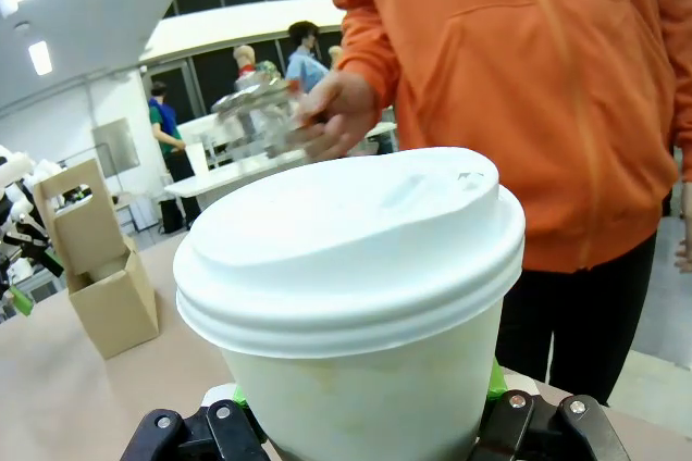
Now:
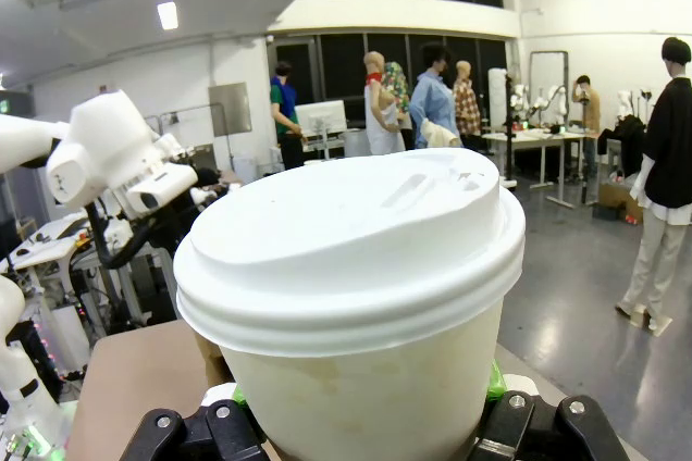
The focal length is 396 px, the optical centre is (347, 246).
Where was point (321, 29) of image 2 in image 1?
[192, 50]
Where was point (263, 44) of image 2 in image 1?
[138, 75]
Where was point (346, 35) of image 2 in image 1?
[217, 51]
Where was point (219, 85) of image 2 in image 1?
[101, 125]
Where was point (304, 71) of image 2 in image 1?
[181, 94]
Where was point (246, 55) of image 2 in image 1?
[123, 91]
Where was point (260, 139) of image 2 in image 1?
[150, 171]
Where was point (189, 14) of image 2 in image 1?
[62, 54]
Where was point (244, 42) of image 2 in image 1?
[119, 78]
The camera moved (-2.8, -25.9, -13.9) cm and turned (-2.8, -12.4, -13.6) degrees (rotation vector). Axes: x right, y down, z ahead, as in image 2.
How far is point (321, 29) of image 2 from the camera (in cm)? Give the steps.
Same point in image 1: (192, 50)
Lens distortion: too large to triangulate
Estimated depth ≈ 579.4 cm
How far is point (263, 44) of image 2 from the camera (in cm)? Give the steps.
Same point in image 1: (138, 75)
Lens distortion: too large to triangulate
Estimated depth ≈ 579.4 cm
